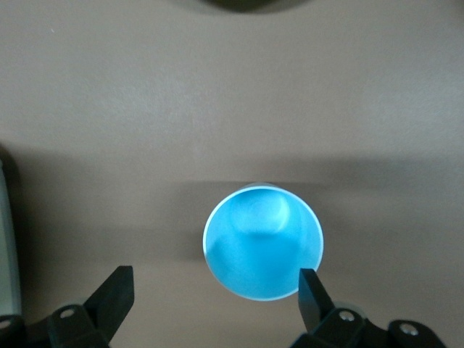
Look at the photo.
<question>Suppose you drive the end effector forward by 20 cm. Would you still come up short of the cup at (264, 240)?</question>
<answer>No</answer>
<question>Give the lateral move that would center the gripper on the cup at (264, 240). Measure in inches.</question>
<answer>For the cup at (264, 240): 1.5 in to the right.</answer>
